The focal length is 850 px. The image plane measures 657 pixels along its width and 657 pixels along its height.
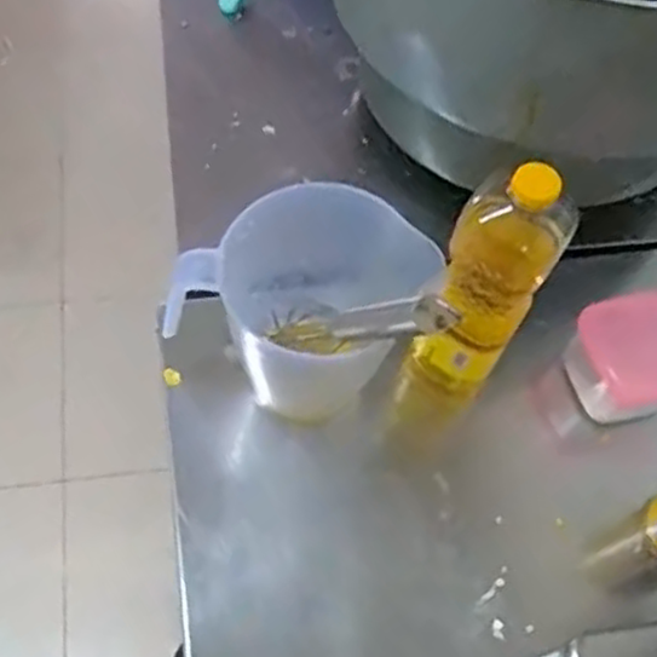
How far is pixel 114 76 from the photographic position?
2.028 m

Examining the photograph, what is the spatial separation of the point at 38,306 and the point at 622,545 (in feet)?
4.353

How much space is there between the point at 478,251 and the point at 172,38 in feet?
2.023

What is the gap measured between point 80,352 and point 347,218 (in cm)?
128.6

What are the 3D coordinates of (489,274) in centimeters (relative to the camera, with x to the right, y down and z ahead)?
(11.9, -4.1, 64.1)

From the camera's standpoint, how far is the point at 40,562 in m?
1.435

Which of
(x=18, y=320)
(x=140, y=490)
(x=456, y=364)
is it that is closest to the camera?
(x=456, y=364)

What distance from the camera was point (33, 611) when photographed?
4.428 feet

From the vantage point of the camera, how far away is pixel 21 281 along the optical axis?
1.813 metres

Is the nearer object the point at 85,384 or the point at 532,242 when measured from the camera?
the point at 532,242

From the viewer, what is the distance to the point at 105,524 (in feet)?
4.826

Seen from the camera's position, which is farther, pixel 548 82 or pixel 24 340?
pixel 24 340

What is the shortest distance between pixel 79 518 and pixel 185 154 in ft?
2.761

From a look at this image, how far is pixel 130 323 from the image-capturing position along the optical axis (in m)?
1.809

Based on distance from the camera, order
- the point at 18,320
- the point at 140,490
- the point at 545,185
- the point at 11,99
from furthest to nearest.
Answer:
the point at 11,99, the point at 18,320, the point at 140,490, the point at 545,185

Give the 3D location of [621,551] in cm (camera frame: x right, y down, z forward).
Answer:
(27.6, 21.1, 82.8)

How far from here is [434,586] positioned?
2.292ft

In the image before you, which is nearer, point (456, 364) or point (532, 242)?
point (532, 242)

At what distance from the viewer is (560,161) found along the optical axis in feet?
2.658

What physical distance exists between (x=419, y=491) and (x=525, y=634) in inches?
5.69

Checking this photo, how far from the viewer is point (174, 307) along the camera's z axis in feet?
2.193

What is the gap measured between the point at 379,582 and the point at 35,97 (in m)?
1.785

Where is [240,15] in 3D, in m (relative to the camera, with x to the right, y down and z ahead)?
(-0.111, -0.394, 1.055)
